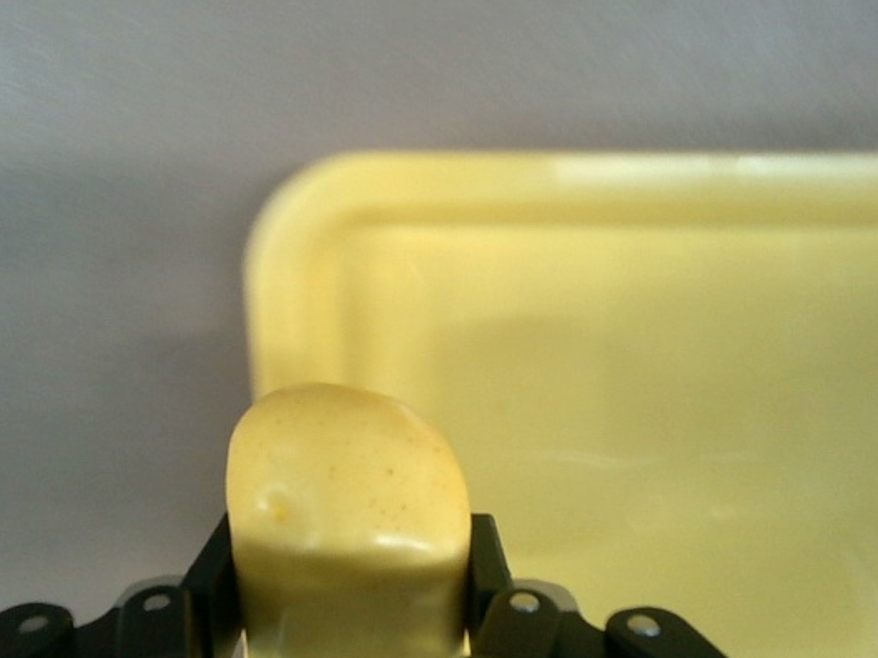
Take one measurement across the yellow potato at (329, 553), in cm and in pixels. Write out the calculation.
Actual size ≈ 4.7 cm
Edge pixels: (233, 553), (466, 553)
Size in the image = 466 - 233 = 233 px
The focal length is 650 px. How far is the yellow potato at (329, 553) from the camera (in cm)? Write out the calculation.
Distance = focal length · actual size / size in the image = 650 · 4.7 / 233 = 13.1 cm
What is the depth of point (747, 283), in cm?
21.4
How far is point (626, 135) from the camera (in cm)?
19.9
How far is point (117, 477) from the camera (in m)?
0.24
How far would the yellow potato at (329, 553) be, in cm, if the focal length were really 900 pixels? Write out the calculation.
Distance = focal length · actual size / size in the image = 900 · 4.7 / 233 = 18.2 cm
